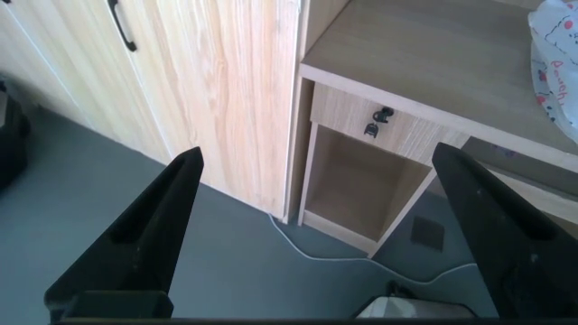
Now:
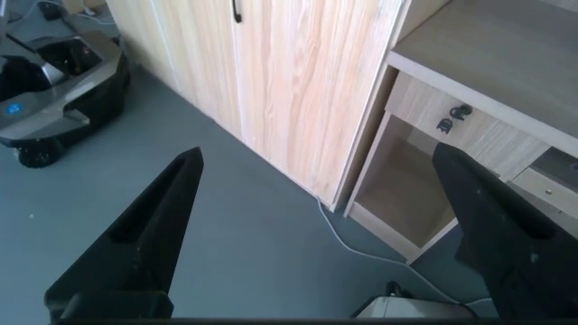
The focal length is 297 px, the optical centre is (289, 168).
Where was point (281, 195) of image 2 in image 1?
[230, 218]
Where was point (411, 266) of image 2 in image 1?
[373, 260]
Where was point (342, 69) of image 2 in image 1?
[257, 87]
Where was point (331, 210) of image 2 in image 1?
[285, 222]
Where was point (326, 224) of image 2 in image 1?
[282, 237]
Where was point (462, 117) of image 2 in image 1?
[386, 120]
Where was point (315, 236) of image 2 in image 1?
[274, 253]
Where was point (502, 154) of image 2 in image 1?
[430, 149]
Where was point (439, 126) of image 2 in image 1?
[366, 131]
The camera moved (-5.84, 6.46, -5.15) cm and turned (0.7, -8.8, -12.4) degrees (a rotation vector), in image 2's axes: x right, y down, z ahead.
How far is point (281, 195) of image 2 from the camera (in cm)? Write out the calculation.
Match in image 1: (230, 218)
Lens distortion: small
Corrected for the turn = (230, 218) rotated by (-0.7, 8.8, 12.4) degrees = (266, 212)
Disparity in y = 212 - 195 = 17 px
Pixels from centre = 212 - 168 = 44 px
Depth = (focal length * move down - pixels from centre * move ahead) / disparity = (297 * 6.46 - 44 * (-5.15)) / 17 = (1918.62 - (-226.6)) / 17 = 2145.22 / 17 = 126.2 cm
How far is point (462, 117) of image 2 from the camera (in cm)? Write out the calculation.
Match in image 1: (386, 120)
Lens distortion: small
Corrected for the turn = (386, 120) rotated by (-0.7, 8.8, 12.4) degrees = (448, 149)
Disparity in y = 149 - 117 = 32 px
Pixels from centre = 149 - 168 = -19 px
Depth = (focal length * move down - pixels from centre * move ahead) / disparity = (297 * 6.46 - (-19) * (-5.15)) / 32 = (1918.62 - 97.85) / 32 = 1820.77 / 32 = 56.9 cm
